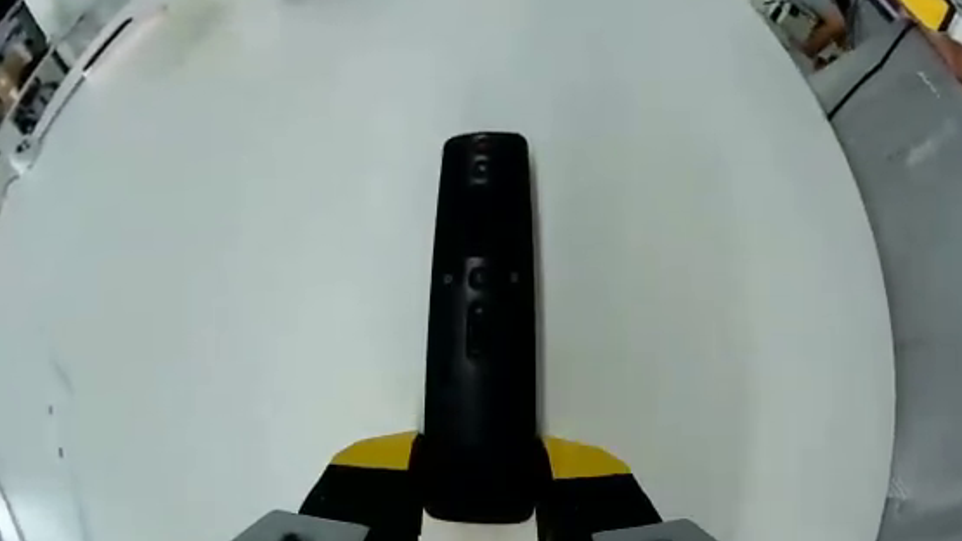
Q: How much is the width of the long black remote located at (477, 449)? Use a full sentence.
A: The real width of the long black remote located at (477, 449) is roughly 3.6 cm.
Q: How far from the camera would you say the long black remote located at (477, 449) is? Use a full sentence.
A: Relative to the camera, the long black remote located at (477, 449) sits at a depth of 9.7 cm.
